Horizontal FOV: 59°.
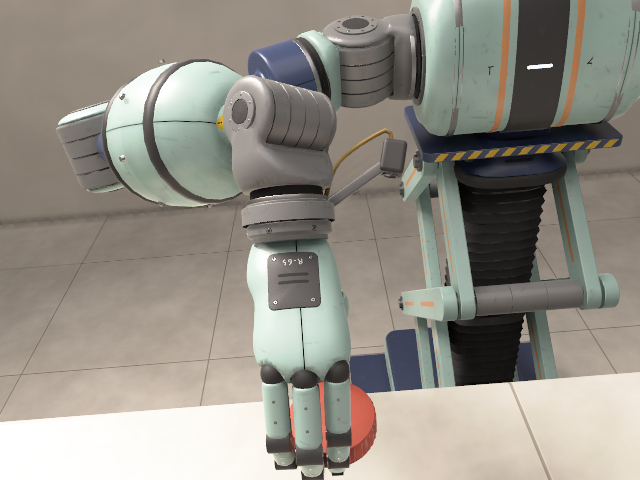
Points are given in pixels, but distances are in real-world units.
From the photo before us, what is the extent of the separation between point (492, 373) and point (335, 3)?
156.3cm

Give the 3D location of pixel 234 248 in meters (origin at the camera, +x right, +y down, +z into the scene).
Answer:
(-0.350, 0.035, 2.292)

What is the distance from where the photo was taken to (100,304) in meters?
2.055

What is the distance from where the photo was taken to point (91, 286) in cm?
215.2

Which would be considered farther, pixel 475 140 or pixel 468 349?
pixel 468 349

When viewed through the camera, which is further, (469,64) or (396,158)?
(469,64)

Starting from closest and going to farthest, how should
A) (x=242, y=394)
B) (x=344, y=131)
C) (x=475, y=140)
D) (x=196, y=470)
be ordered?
1. (x=196, y=470)
2. (x=475, y=140)
3. (x=242, y=394)
4. (x=344, y=131)

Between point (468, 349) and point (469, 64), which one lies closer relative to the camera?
point (469, 64)

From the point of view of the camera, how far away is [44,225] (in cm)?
257.3

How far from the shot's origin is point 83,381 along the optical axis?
1.741m

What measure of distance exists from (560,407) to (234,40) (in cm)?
195.0

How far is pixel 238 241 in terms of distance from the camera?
2334mm

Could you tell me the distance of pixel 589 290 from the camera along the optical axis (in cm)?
81.7

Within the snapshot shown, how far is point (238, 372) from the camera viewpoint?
1.722 meters

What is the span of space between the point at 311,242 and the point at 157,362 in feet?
5.055

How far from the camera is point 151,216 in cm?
256.4

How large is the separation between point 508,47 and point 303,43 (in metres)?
0.258

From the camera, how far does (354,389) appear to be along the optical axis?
43.6 centimetres

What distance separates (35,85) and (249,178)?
88.85 inches

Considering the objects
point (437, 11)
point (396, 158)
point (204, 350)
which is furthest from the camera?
point (204, 350)

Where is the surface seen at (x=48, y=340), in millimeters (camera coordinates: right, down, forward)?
(-926, 343, 1913)

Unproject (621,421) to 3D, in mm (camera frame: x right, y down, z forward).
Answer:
(306, 184, 569)

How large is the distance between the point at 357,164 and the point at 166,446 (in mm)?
2017
